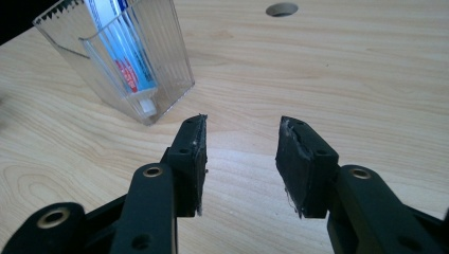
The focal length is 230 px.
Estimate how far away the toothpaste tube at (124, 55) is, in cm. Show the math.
Physical span ≈ 2.6 cm
Opposite edges: (114, 60), (142, 48)
Span in pixels = √((142 − 114)² + (60 − 48)²) = 30 px
Depth = focal length × physical span / span in pixels = 230 × 2.6 / 30 = 19.9 cm
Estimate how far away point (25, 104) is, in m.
0.323
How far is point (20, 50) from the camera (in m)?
0.450
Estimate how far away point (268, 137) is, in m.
0.210
